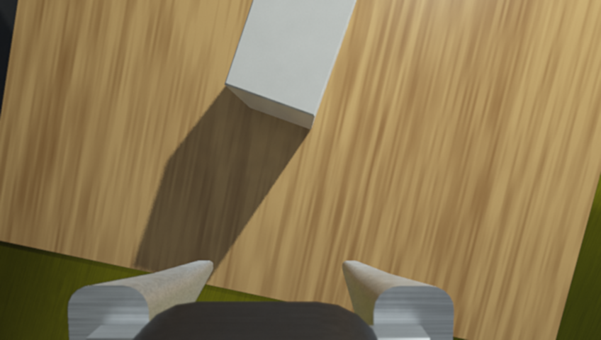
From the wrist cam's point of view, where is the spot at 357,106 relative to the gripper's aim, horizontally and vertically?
right: 5.1 centimeters / up: 8.6 centimeters
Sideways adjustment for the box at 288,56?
right: 0.5 centimeters
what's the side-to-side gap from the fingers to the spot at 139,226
left: 10.6 centimeters
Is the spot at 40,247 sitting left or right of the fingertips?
left
